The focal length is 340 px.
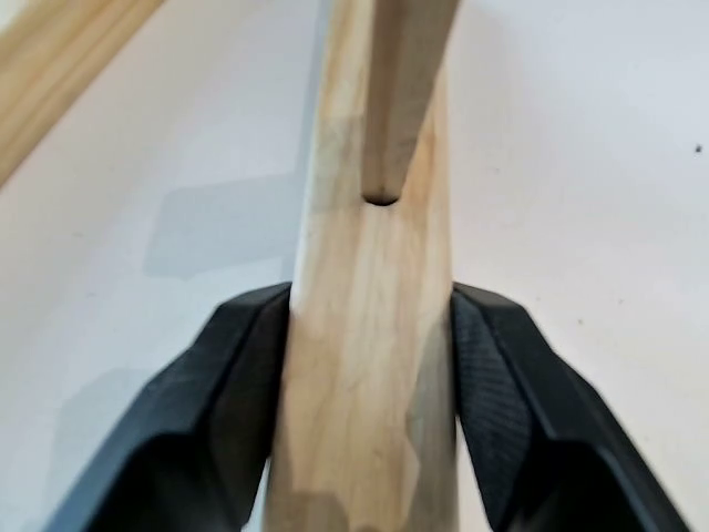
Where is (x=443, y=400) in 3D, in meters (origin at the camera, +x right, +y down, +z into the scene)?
(0.019, 0.027, 0.076)

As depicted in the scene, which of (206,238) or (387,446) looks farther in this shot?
(206,238)

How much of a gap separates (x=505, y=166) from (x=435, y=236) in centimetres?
5.5

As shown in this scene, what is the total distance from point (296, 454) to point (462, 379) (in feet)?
0.131

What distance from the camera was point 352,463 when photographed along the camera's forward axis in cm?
7.2

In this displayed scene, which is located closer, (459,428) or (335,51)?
(459,428)

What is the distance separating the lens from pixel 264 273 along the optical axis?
0.111 meters

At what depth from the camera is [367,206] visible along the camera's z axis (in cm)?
9.1

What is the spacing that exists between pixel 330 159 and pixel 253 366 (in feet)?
0.201

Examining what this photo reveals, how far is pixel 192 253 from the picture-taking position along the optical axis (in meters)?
0.113

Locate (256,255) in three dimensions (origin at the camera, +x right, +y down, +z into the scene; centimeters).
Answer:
(-3.5, -0.9, 11.3)

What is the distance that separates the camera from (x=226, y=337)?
0.211 ft

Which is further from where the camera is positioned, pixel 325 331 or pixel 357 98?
pixel 357 98

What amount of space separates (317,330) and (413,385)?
2.6cm

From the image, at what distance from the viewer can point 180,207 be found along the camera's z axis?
11.9 centimetres

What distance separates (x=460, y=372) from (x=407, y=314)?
0.018 meters

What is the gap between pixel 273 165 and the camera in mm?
124

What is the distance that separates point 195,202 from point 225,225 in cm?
1.5

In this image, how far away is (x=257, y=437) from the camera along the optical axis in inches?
2.69

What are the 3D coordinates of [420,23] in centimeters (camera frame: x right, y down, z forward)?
(0.8, -3.5, 4.6)

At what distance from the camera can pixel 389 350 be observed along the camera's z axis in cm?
7.9
